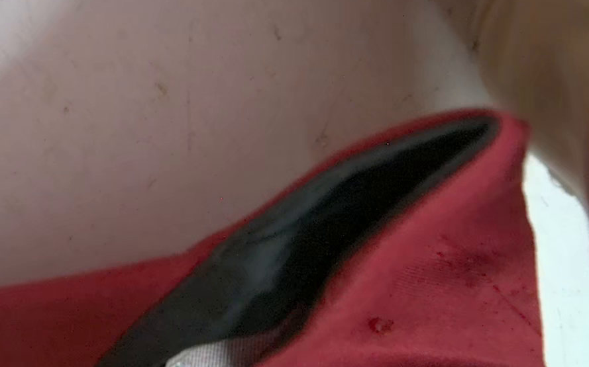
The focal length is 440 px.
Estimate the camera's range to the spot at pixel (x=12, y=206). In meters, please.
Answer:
about 0.108 m
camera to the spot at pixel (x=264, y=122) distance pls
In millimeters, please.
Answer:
about 136 mm
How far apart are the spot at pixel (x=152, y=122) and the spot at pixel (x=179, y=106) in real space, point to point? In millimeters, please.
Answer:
about 9 mm
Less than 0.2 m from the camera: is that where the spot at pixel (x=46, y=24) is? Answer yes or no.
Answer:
yes
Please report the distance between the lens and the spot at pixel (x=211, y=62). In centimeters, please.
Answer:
about 12.3 cm
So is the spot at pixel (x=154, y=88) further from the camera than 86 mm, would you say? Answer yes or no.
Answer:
yes
